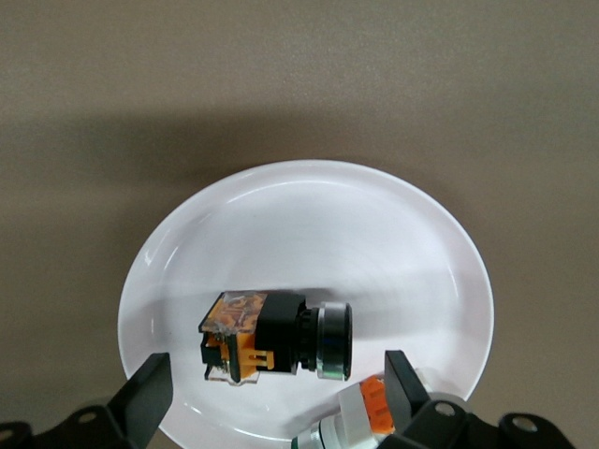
Query: Give the distance from the end effector fingertips to the white plate at x=328, y=229. Reply in plain English.
Result: 6.4 centimetres, roughly.
